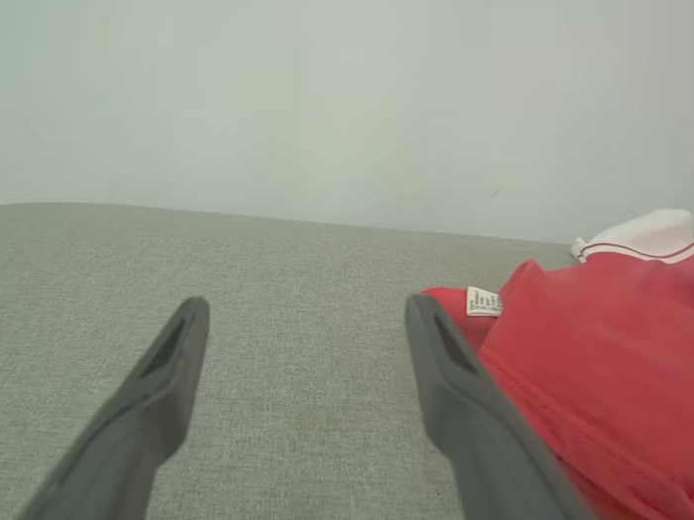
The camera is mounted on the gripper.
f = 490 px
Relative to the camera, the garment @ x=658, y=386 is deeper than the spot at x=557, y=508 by 14.9 cm.
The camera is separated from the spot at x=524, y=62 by 58.6 cm.
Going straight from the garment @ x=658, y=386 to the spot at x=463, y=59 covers 46.5 cm.
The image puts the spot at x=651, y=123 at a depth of 63.1 cm.
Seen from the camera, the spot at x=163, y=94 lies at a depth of 55.6 cm.
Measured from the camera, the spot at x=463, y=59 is 57.8 cm away.
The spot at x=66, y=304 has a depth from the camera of 28.6 cm.
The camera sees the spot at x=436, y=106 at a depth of 59.6 cm.
